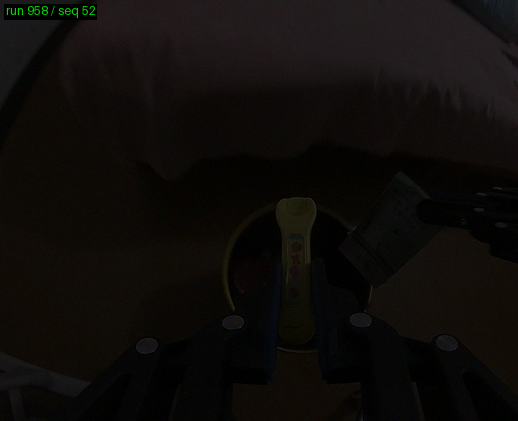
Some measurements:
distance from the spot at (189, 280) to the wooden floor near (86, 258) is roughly 10.1 in
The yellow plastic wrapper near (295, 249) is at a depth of 4.6 in.
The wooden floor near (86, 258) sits 22.2 in from the camera.
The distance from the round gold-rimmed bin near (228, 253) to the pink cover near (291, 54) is 11.8 in.
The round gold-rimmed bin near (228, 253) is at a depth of 15.3 in.
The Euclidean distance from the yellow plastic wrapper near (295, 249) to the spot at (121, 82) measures 14.7 in.
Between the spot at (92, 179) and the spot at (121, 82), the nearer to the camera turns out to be the spot at (121, 82).
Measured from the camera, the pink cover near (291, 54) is 14.0 in away.
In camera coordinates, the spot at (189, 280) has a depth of 23.3 in.
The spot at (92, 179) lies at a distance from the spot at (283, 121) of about 20.7 in.
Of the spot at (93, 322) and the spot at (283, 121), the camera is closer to the spot at (283, 121).
